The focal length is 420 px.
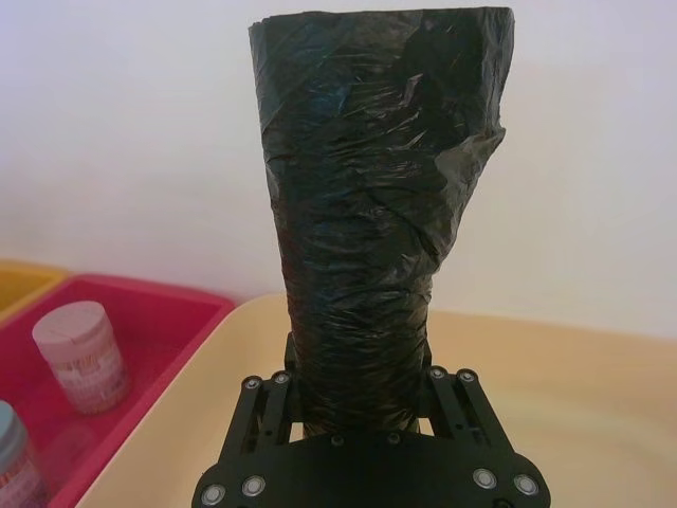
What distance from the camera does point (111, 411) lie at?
33.6cm

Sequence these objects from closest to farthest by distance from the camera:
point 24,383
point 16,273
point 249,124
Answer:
point 249,124 → point 24,383 → point 16,273

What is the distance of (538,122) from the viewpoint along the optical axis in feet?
0.80

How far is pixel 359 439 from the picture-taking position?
11.1cm

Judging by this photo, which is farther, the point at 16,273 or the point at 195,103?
the point at 16,273

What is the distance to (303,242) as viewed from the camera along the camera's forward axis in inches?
3.97

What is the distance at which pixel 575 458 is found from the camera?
29.1 cm

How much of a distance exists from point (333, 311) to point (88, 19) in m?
0.31

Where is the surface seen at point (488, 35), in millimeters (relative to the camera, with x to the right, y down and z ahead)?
(30, -45, 85)

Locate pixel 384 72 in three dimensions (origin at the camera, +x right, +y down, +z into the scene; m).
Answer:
(0.008, -0.035, 0.079)

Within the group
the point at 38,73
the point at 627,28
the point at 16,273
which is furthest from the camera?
the point at 16,273

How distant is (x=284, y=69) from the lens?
0.08m

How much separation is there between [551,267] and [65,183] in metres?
0.41

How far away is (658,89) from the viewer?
0.22m

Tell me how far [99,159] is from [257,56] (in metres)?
0.32

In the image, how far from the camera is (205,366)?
29.6 centimetres

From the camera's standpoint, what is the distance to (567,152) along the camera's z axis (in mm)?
246

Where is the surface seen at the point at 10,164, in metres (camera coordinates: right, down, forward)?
(-0.301, -0.082, 0.376)

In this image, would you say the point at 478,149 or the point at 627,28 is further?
the point at 627,28

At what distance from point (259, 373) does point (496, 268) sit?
0.21 metres

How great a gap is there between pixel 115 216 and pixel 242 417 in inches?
12.16

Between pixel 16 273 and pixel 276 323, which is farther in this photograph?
pixel 16 273

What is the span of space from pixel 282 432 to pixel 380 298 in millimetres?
55
